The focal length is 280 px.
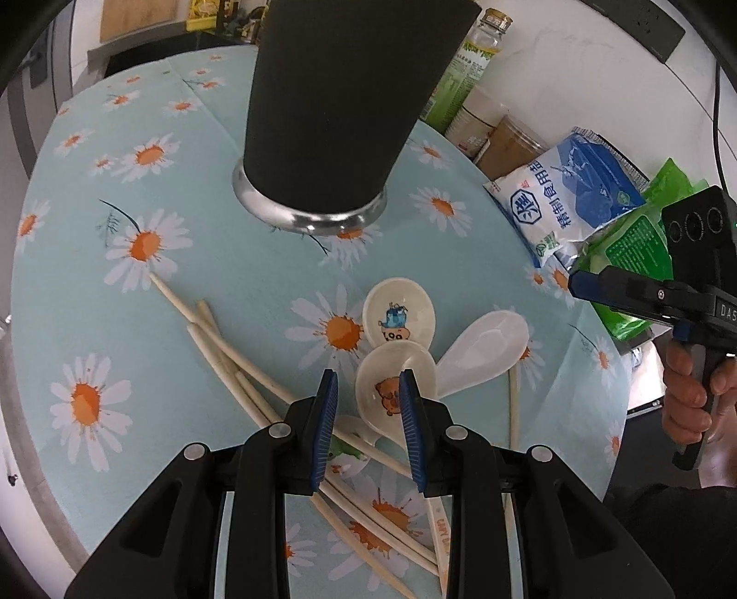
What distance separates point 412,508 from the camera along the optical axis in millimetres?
117

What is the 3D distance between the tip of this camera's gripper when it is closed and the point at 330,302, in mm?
51

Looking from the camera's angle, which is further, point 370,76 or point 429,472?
point 370,76

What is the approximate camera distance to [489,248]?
0.234 m

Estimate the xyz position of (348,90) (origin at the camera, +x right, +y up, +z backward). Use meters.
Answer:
(-0.010, 0.098, -0.100)

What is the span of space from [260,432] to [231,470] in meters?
0.016

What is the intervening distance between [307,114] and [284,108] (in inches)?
0.52

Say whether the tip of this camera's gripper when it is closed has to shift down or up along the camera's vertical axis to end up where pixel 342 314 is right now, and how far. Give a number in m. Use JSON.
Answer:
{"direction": "up", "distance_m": 0.032}

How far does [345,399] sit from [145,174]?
0.219 m

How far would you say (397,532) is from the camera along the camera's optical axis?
0.345ft

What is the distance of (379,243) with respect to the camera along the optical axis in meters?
0.189

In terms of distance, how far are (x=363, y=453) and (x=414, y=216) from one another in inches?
6.84

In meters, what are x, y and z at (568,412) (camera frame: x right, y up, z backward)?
(0.163, -0.086, -0.182)

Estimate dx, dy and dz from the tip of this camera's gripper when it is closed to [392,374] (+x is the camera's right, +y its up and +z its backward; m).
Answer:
(0.011, 0.003, -0.003)

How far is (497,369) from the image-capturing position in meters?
0.154

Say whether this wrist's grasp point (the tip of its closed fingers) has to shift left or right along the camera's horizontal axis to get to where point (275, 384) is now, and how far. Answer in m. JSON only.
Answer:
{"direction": "left", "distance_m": 0.043}

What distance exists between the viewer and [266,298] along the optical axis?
14.4 centimetres

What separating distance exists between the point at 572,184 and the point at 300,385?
0.323 m

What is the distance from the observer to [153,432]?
0.092 m

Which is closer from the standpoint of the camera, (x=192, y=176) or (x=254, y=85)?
(x=254, y=85)

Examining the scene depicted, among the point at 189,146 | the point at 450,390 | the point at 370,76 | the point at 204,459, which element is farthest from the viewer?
the point at 189,146

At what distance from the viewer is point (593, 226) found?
0.232 m

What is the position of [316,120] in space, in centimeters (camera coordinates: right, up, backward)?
(-2.6, 9.1, -11.5)

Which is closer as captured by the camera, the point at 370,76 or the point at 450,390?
the point at 370,76

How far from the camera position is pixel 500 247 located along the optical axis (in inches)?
9.47

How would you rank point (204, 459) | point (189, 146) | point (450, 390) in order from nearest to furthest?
point (204, 459), point (450, 390), point (189, 146)

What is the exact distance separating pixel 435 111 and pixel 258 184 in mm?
275
